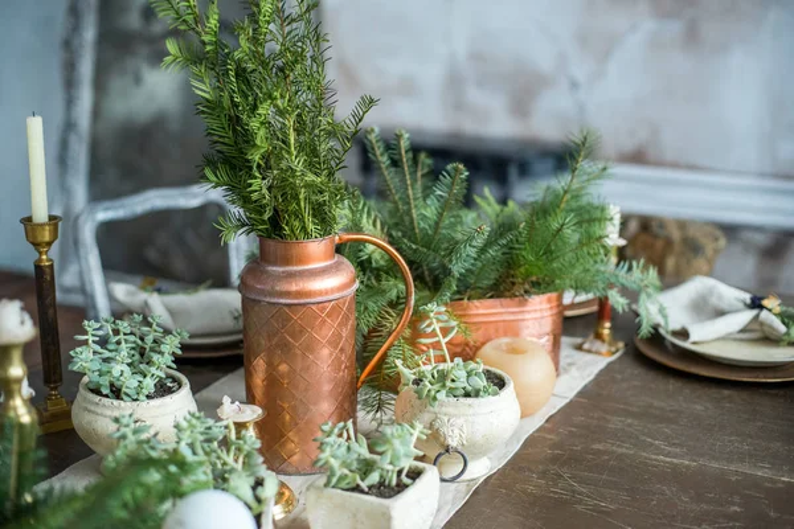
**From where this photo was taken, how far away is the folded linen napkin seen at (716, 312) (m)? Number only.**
1.94

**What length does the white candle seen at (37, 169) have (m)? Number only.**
0.13

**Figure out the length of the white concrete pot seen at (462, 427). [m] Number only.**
0.13

